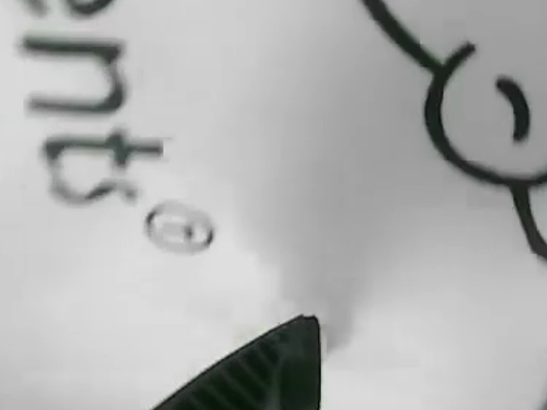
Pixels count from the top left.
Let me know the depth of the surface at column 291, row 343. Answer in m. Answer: About 0.122 meters.
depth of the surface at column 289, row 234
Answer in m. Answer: About 0.143 meters.
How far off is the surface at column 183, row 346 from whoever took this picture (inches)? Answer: About 6.4 inches.
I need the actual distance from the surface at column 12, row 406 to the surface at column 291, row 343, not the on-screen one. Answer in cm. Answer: About 8.8 centimeters.
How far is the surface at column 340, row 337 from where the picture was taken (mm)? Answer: About 155 millimeters.
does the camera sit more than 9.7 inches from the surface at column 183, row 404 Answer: No.
